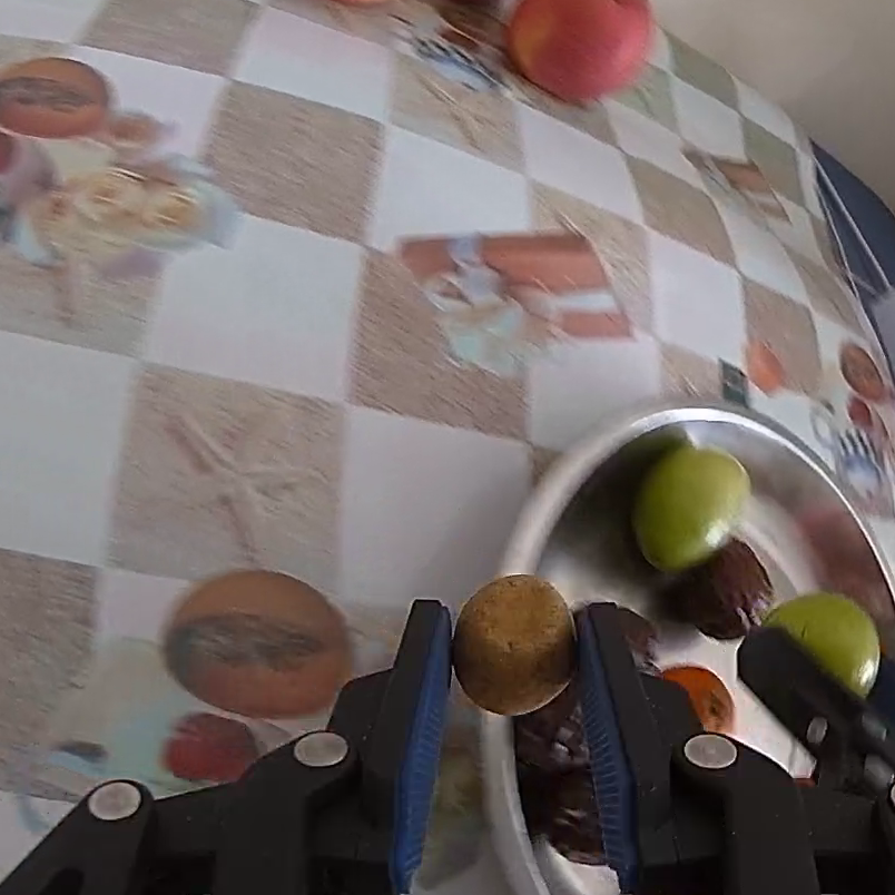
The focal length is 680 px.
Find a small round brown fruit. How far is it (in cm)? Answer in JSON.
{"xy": [515, 628], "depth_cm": 11.7}
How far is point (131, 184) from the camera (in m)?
0.187
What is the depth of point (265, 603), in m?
0.169
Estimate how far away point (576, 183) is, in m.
0.294
